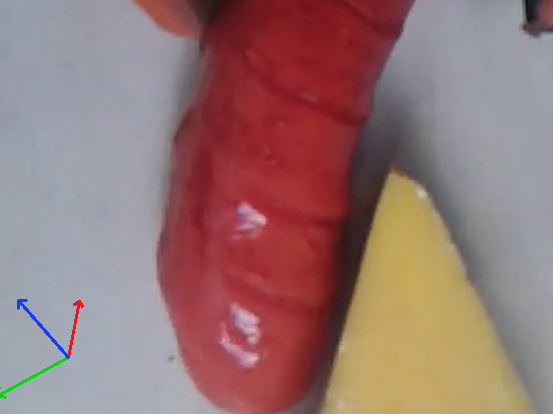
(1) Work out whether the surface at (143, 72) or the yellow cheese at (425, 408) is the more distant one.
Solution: the surface at (143, 72)
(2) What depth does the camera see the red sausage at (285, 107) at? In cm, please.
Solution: about 10.9 centimeters
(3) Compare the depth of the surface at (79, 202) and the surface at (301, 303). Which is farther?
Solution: the surface at (79, 202)
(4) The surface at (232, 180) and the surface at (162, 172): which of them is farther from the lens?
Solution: the surface at (162, 172)
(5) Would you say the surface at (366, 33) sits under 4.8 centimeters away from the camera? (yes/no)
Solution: no
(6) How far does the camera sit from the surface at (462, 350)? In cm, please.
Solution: about 10.1 centimeters
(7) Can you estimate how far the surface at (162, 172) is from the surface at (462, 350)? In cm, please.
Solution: about 6.1 centimeters
